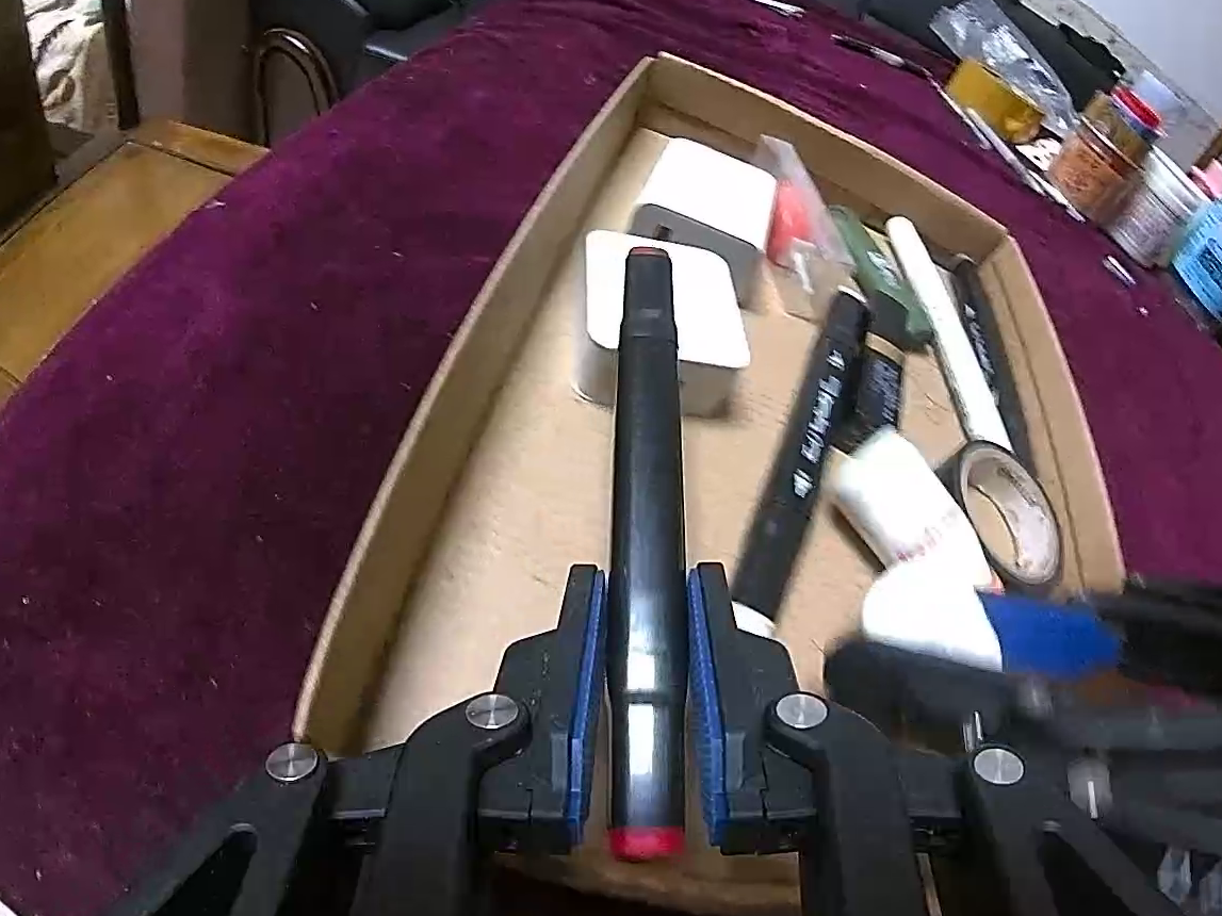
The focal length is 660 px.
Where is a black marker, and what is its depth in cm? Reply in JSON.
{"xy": [649, 583], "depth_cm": 11.3}
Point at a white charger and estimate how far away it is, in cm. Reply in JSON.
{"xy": [702, 198], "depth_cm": 21.9}
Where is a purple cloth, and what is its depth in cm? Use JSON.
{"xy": [93, 635], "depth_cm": 10.1}
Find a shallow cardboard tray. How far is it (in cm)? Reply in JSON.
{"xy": [495, 491], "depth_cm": 16.1}
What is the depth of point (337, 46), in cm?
99.6
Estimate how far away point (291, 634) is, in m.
0.121
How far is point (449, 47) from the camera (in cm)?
28.7
